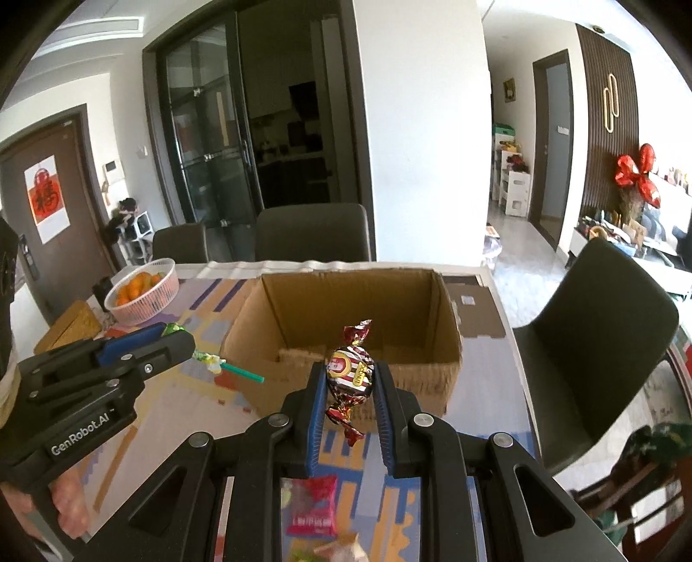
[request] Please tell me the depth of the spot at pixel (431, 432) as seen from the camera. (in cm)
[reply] 6.7 centimeters
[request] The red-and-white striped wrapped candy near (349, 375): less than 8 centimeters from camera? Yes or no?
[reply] no
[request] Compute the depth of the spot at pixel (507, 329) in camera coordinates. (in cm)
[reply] 42.5 centimeters
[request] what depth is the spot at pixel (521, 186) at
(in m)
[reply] 2.627 meters
